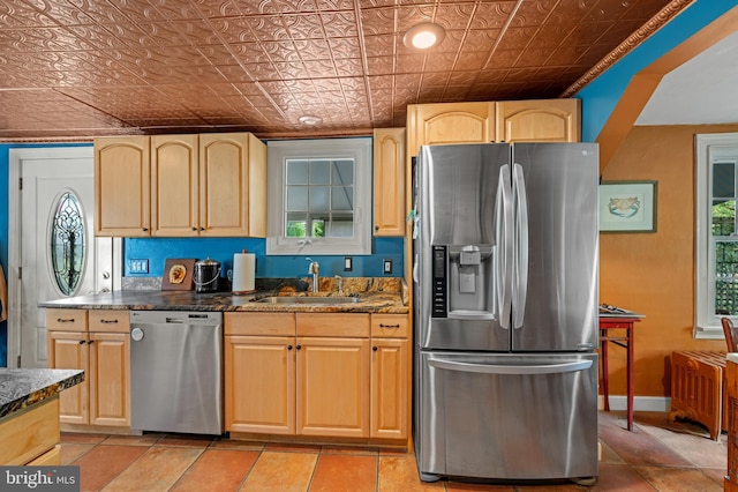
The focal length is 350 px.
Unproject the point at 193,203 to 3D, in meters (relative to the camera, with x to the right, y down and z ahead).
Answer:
(-1.35, -0.32, 2.67)

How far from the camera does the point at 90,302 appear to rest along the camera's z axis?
7.90ft

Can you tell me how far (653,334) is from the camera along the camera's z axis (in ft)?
9.06

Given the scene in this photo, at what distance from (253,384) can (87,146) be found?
2644 mm

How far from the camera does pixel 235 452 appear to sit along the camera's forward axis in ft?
7.25

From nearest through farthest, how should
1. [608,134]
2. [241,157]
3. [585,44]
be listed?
[585,44] < [608,134] < [241,157]

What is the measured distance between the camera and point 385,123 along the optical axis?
9.00ft

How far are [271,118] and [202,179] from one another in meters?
0.70

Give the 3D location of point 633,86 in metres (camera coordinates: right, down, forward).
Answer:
(1.34, -0.81, 1.77)

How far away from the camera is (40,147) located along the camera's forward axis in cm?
309

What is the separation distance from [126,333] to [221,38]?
1916 millimetres

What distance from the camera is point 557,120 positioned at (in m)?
2.12

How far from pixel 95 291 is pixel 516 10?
3732 millimetres

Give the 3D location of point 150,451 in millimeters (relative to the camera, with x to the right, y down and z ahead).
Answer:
(-1390, 1302, 2215)

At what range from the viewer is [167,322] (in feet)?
7.41

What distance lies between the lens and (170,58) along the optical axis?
1.80 m

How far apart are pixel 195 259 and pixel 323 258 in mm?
1109

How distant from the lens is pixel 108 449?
2232mm

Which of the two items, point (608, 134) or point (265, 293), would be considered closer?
point (608, 134)

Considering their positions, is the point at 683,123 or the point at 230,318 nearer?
the point at 230,318

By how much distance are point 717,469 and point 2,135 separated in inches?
225

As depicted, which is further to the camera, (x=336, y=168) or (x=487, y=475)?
(x=336, y=168)

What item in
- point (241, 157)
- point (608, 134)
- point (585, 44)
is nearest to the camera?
point (585, 44)
